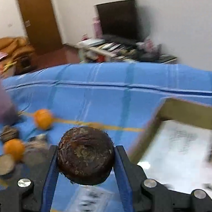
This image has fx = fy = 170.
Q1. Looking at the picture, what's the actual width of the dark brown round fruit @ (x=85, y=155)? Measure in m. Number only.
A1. 0.036

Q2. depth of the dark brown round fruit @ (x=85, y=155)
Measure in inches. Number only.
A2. 3.9

